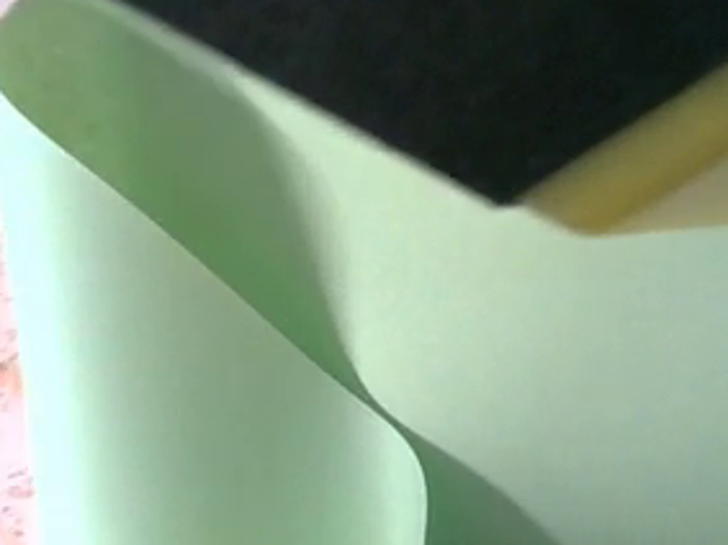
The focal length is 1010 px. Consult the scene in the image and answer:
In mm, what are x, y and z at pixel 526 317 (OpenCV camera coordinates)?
(15, 4, 94)

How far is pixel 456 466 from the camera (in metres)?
0.096

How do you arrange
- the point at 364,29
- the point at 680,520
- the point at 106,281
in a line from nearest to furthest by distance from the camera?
the point at 364,29, the point at 680,520, the point at 106,281

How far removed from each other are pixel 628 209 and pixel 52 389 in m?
0.082

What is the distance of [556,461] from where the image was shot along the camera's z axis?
0.092 metres

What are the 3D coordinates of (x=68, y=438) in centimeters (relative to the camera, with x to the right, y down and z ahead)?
(-3.3, 1.8, 11.3)

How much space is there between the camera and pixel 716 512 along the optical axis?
0.284 feet

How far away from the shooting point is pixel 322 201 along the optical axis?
4.09 inches

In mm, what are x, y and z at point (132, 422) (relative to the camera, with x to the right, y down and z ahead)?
(-25, 16, 109)

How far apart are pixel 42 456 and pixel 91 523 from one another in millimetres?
10

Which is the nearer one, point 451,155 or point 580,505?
point 451,155

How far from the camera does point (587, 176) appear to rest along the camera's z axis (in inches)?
1.90

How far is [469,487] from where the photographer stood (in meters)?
0.095

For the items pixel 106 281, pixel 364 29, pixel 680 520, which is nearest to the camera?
pixel 364 29

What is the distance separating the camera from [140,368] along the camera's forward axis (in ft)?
0.358

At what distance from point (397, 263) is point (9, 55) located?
55mm

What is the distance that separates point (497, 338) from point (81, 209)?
49mm

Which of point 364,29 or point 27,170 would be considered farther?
point 27,170

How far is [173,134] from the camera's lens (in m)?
0.111

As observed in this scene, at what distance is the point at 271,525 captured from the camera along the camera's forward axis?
0.103 meters

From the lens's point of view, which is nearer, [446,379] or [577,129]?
[577,129]

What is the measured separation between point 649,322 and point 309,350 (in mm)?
34
